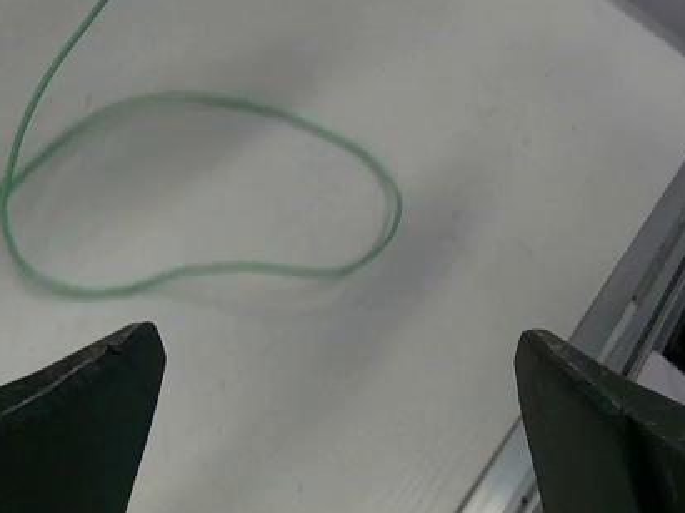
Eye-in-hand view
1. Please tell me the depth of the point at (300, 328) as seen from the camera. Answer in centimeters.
About 36.6 centimeters
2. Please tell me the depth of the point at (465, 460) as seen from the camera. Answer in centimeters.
About 35.2 centimeters
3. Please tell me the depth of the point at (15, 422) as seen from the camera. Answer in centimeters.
About 9.2 centimeters
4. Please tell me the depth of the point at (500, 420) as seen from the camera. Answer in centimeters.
About 37.0 centimeters
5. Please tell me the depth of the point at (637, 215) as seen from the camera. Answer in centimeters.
About 48.0 centimeters
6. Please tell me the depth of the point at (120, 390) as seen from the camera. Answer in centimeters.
About 12.9 centimeters
